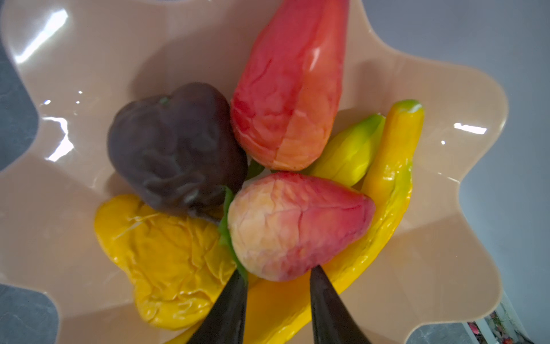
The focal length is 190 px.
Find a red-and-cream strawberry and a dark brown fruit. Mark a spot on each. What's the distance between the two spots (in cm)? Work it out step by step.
Red-and-cream strawberry: at (297, 227), depth ~ 7.9 cm
Dark brown fruit: at (175, 149), depth ~ 7.9 cm
Gap in the image plane ~ 5.8 cm
Depth gap = 7.9 - 7.9 = 0.0 cm
Total distance = sqrt(gap in the image plane**2 + depth gap**2) = sqrt(5.8**2 + 0.0**2) = 5.8 cm
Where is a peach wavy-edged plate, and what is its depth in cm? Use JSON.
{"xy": [89, 89], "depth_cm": 8.5}
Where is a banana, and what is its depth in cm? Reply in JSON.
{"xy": [390, 184], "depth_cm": 9.7}
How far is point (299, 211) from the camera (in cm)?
8.0
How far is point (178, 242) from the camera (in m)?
0.095
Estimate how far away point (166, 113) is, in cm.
7.9
